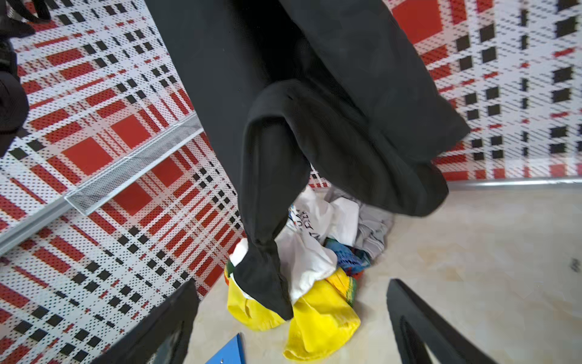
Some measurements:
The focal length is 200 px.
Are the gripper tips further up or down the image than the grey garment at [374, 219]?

down

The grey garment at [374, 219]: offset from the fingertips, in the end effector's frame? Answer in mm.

right by 180; down by 187; forward by 295

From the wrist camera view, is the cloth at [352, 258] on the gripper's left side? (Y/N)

N

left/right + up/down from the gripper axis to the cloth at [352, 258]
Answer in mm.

right by 113; down by 210

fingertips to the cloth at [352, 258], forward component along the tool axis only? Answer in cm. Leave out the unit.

21.4

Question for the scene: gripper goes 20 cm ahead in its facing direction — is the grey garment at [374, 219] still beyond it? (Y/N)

Y

